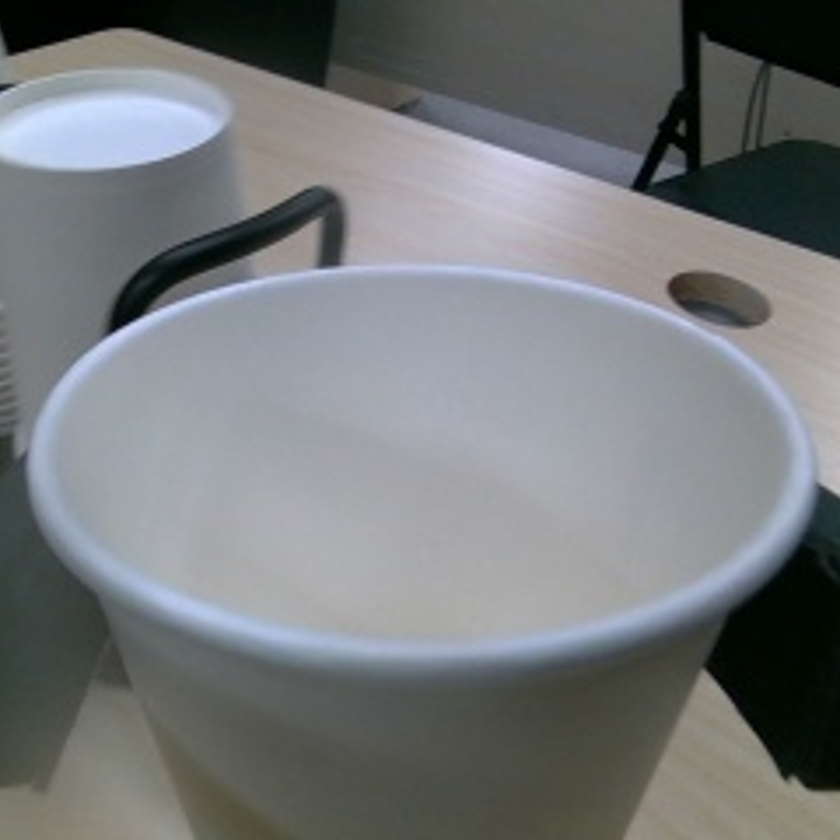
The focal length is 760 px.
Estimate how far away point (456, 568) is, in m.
0.099
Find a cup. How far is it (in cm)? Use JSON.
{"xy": [421, 488], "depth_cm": 9.7}
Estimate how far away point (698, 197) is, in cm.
93.2
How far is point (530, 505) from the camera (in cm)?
9.2
